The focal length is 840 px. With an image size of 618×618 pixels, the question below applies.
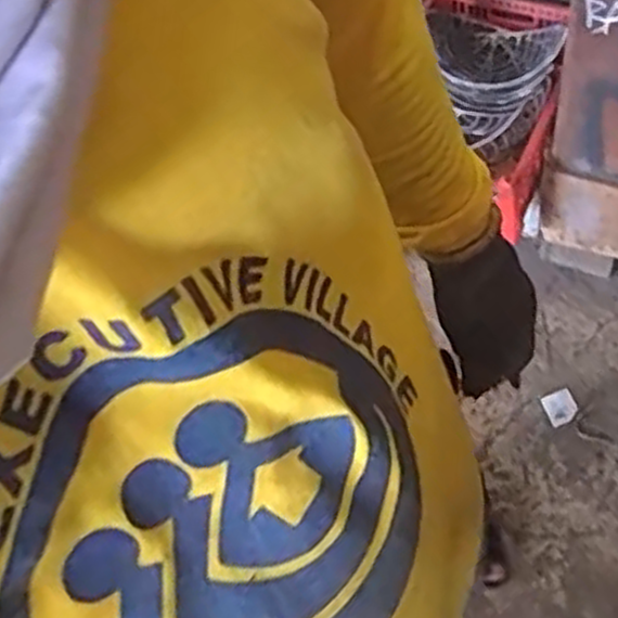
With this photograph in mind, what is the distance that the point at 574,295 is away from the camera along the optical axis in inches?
56.08

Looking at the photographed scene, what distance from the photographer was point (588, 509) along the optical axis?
1263mm

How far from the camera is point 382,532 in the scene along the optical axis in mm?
299

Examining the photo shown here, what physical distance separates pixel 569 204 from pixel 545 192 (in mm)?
43

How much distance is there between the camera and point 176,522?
0.857 feet

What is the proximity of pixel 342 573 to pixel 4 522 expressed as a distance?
11.5 centimetres

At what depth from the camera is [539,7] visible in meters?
1.40

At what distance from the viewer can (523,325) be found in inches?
24.30

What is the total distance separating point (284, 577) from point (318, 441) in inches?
1.64

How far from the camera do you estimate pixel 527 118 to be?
4.302 ft

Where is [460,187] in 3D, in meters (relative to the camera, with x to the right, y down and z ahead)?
(0.097, -0.078, 0.522)

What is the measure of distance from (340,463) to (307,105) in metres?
0.12

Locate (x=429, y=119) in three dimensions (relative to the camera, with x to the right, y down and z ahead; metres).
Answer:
(0.071, -0.111, 0.478)

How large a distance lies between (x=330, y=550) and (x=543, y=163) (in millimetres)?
1102

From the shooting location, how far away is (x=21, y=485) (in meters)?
0.22

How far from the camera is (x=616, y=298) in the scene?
4.635 feet

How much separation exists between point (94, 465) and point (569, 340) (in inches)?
49.25

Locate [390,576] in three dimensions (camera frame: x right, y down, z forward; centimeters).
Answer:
(3.0, 9.0, 30.6)
